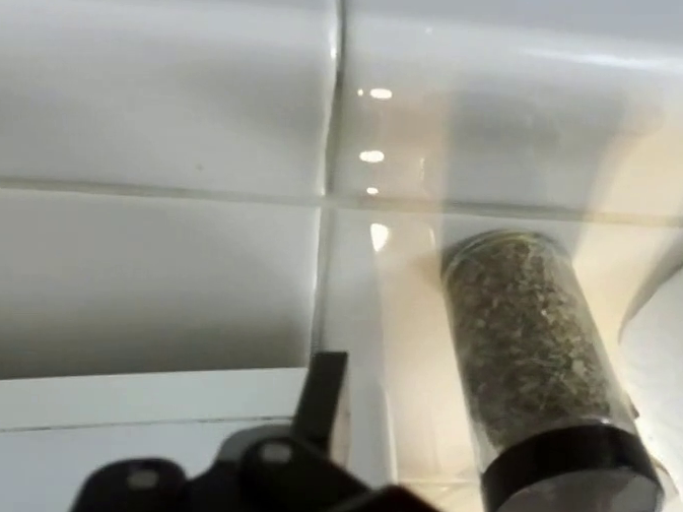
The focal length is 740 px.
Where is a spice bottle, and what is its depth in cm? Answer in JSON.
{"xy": [567, 474], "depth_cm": 17.9}
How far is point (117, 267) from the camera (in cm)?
23.1
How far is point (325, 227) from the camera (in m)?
0.228
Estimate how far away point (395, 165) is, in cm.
21.4
